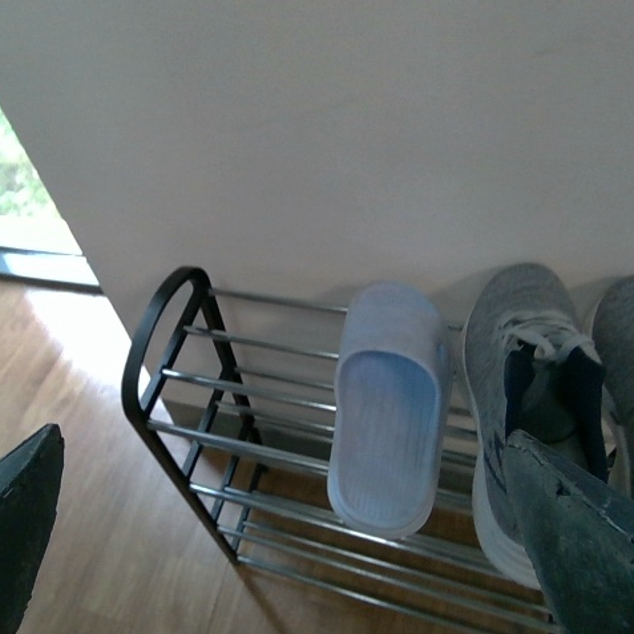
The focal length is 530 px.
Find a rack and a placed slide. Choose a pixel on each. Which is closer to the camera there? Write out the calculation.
Rack: at (164, 366), depth ≈ 53.6 cm
Placed slide: at (387, 406), depth ≈ 45.0 cm
Compare the depths: 45.0 < 53.6
Answer: placed slide
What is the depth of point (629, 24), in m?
0.306
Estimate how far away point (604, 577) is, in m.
0.075
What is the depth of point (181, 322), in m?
0.569
